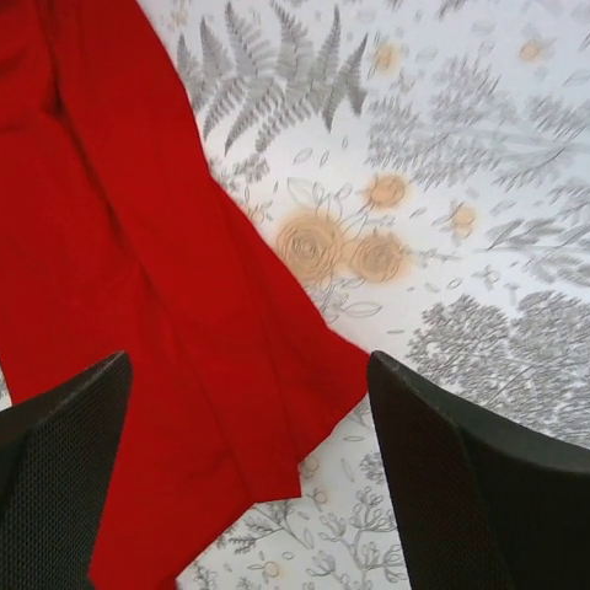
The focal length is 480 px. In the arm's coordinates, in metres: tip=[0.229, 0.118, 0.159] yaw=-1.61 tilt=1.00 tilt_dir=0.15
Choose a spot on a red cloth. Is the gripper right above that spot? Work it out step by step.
Red cloth: pixel (117, 248)
Where the gripper would land: (317, 356)
Offset right in the picture ≈ -0.130 m
Offset up in the picture ≈ 0.069 m
Picture right, in the arm's axes = (cos(yaw), sin(yaw)) = (cos(-1.61), sin(-1.61)) = (-0.039, -0.999)
Picture up, in the arm's axes = (-sin(yaw), cos(yaw)) = (0.999, -0.039)
Move = offset right × picture right + offset up × picture up = -0.130 × (-0.039, -0.999) + 0.069 × (0.999, -0.039) = (0.074, 0.127) m
Target = tip + move = (0.229, 0.118) + (0.074, 0.127) = (0.303, 0.245) m
Length of the move = √(0.074² + 0.127²) = 0.147 m
Lined up (within 0.02 m)? 0.147 ≥ 0.02, so no
